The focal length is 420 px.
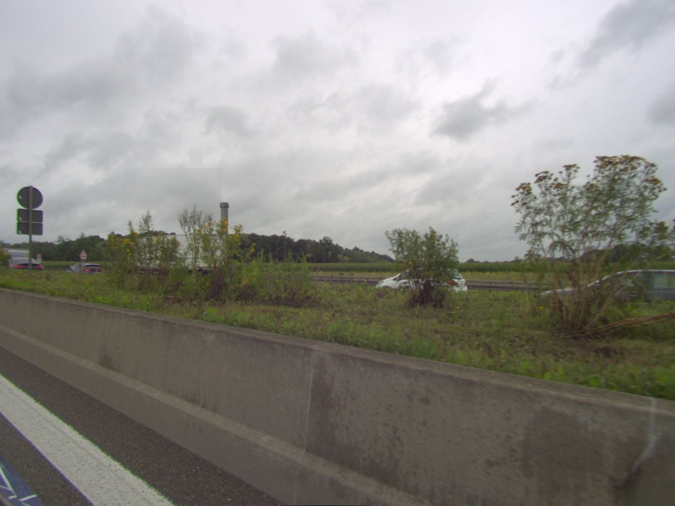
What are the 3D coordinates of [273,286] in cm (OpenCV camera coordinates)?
(-90, 46, 584)

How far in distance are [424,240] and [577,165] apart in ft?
5.67

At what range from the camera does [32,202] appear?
14.0 metres

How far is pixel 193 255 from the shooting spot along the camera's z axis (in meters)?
6.85

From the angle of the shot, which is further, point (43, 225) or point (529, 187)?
point (43, 225)

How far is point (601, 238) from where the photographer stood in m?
3.26

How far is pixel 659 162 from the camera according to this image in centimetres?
297

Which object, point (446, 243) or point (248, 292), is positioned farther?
point (248, 292)

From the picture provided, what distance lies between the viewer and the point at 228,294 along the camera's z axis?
20.8 ft

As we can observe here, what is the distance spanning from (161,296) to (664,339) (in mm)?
6788

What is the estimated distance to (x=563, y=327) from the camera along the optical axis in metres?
3.33

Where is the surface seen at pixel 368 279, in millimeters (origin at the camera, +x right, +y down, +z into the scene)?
(388, 328, 5411)

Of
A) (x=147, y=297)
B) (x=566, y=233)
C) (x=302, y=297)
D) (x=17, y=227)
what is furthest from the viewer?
(x=17, y=227)

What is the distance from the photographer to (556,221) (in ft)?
11.5

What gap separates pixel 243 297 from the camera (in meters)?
5.91

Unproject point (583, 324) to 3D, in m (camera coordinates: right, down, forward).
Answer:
(1.87, 0.53, 3.26)

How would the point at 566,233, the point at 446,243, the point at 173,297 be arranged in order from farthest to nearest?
the point at 173,297, the point at 446,243, the point at 566,233

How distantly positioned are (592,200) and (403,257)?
6.39ft

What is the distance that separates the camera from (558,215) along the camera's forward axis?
3620 millimetres

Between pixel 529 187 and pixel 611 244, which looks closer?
pixel 611 244

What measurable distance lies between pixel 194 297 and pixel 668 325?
5925 mm

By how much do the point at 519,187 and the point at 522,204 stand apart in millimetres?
170

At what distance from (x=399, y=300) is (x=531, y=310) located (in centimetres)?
197
